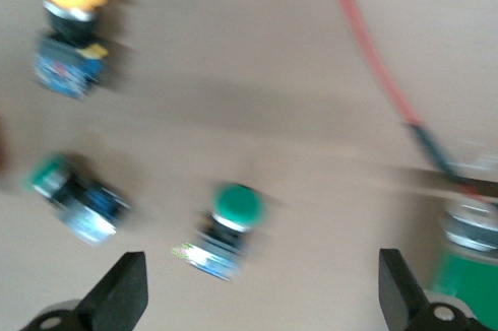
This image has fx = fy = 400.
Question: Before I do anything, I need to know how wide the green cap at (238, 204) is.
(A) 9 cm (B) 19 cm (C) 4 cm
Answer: C

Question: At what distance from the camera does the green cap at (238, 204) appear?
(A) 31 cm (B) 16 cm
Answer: A

